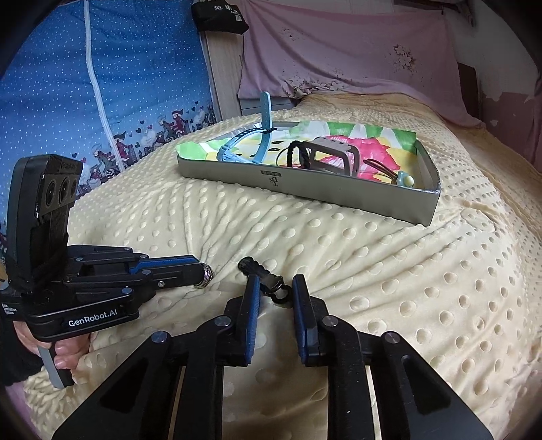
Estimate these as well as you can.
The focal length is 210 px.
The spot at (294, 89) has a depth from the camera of 1.17 meters.
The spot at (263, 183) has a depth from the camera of 0.22 meters.
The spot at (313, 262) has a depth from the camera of 0.14 meters.
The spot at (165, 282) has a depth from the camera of 0.13 meters.
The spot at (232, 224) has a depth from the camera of 0.19 meters.
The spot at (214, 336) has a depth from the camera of 0.07 meters.
